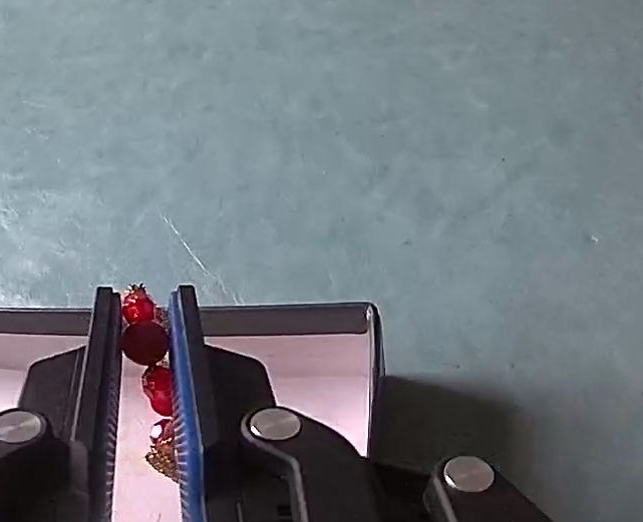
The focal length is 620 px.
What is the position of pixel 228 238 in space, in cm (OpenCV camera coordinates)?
(-3.9, -0.9, 25.4)

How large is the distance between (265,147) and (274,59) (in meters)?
0.070

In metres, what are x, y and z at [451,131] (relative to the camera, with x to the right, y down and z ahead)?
(0.060, -0.055, 0.269)

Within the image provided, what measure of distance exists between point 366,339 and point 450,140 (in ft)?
0.388

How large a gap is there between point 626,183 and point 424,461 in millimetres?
138

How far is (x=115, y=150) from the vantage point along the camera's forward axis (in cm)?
30.2

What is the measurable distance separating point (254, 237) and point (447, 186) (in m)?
0.083

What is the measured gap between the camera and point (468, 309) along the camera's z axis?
216mm

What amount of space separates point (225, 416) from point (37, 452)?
1.06 inches

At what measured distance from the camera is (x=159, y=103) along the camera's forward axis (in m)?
0.320

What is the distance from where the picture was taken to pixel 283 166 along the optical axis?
27.4 cm

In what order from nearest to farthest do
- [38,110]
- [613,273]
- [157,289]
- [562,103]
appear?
[613,273]
[157,289]
[562,103]
[38,110]

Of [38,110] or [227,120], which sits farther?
[38,110]

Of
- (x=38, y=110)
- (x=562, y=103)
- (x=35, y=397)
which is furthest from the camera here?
(x=38, y=110)

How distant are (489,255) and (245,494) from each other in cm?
17.1

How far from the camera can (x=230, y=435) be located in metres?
0.083

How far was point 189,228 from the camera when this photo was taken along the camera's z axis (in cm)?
26.0

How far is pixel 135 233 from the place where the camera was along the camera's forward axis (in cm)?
26.3

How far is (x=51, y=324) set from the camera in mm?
193

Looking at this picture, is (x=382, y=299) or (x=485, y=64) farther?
(x=485, y=64)

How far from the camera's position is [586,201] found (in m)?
0.233

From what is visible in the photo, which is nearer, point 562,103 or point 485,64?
point 562,103

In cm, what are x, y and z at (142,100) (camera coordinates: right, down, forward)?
(-9.8, -8.9, 32.4)
